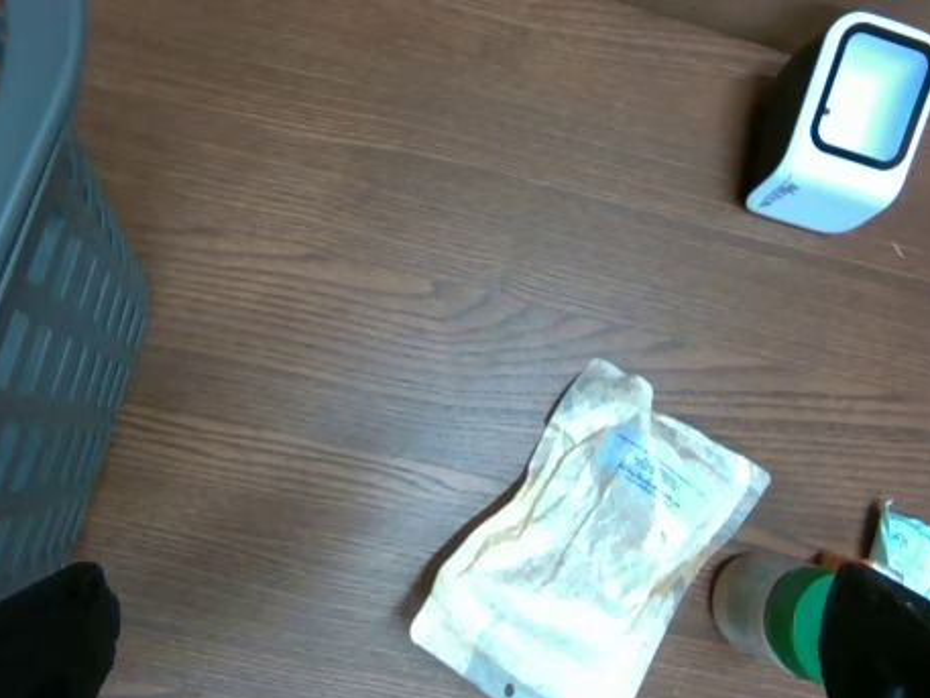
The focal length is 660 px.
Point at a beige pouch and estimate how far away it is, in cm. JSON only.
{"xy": [564, 580], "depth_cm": 41.4}
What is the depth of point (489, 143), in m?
0.477
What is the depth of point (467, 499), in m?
0.439
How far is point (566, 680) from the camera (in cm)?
40.9
